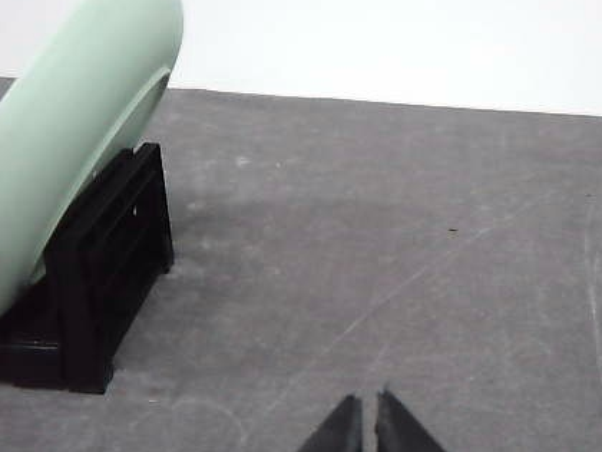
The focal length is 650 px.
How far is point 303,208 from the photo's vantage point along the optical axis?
19.46 inches

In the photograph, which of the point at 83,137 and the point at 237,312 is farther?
the point at 237,312

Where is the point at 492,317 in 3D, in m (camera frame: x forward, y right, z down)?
(0.367, 0.111, 0.053)

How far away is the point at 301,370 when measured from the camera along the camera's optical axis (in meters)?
0.329

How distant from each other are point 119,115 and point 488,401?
0.211 meters

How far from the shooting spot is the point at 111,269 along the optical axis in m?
0.329

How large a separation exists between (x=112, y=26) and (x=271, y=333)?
0.575 feet

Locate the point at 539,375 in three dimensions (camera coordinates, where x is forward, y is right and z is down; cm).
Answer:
(32.2, 12.3, 7.7)

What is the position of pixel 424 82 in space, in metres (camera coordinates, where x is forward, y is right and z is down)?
(0.712, 0.136, -0.158)

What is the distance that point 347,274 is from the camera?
0.410 m

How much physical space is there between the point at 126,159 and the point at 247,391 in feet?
0.435

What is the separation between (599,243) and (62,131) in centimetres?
36.2

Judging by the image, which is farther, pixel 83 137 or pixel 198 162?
pixel 198 162

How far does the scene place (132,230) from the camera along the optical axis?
353 mm

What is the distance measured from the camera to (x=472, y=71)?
2.295 feet

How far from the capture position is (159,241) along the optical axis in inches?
15.85

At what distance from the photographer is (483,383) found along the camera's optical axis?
12.49 inches

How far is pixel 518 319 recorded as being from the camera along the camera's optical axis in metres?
0.366

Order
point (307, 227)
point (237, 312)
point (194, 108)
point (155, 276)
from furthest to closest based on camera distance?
point (194, 108) > point (307, 227) > point (155, 276) > point (237, 312)

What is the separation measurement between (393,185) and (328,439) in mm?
440

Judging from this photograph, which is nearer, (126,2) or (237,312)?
(126,2)

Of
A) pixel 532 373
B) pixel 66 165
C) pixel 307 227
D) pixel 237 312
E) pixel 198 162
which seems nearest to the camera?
pixel 66 165

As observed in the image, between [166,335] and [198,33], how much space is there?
0.452m
